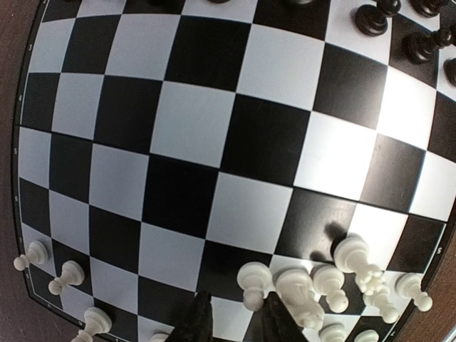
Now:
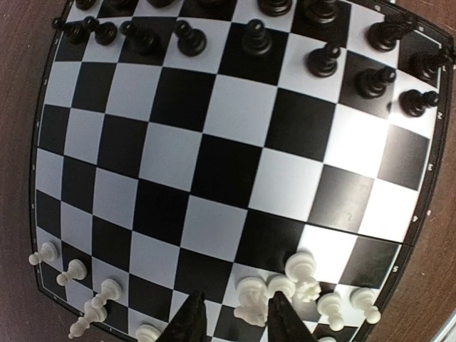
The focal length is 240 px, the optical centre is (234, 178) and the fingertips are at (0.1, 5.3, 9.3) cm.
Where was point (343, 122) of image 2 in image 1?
[394, 87]
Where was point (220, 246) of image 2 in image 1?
[257, 235]
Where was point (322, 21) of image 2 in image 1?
out of view
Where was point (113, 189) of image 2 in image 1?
[116, 171]
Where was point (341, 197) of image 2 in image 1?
[394, 172]
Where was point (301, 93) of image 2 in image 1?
[351, 51]
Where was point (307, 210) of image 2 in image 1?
[360, 187]
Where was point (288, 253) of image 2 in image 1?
[337, 238]
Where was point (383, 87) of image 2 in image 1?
[433, 52]
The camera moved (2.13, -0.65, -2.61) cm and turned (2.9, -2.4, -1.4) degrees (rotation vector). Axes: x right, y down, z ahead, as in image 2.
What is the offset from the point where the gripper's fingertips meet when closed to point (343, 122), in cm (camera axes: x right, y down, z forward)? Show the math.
Match in image 1: (394, 87)
Lens distortion: too large to triangulate
Estimated depth ≈ 11.1 cm
Right of the camera ≈ 5.5 cm
Down from the camera ≈ -2.8 cm
Offset = (right, down, depth) - fingertips = (5.5, -2.8, 11.1) - (0.1, 5.3, 9.3) = (5.4, -8.1, 1.8) cm
Would the fingertips close on that exact spot? no
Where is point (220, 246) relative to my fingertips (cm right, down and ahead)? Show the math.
Match in image 1: (257, 235)
Lens distortion: small
Corrected for the turn = (257, 235) rotated by (-2.9, 2.4, 1.4) degrees = (266, 249)
Shift in x = 266 - 220 = 46 px
Pixels from centre = 266 - 234 = 32 px
Depth = (focal length · move right - pixels from centre · move ahead) / shift = (240 · 2.13 - 32 · (-2.61)) / 46 = (511.2 - (-83.52)) / 46 = 594.72 / 46 = 12.9 cm
Right of the camera ≈ -0.8 cm
Down from the camera ≈ 3.8 cm
Offset = (right, down, depth) - fingertips = (-0.8, 3.8, 12.9) - (0.1, 5.3, 9.3) = (-0.9, -1.5, 3.6) cm
Would the fingertips close on that exact spot? no
